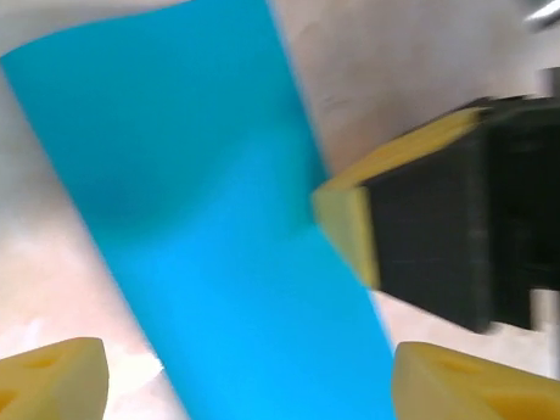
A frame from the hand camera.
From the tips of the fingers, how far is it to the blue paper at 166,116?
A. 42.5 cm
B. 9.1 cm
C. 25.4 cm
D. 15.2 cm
B

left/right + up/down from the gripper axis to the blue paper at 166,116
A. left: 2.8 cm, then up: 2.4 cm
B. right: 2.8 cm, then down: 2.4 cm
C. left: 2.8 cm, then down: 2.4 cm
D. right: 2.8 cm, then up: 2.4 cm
A

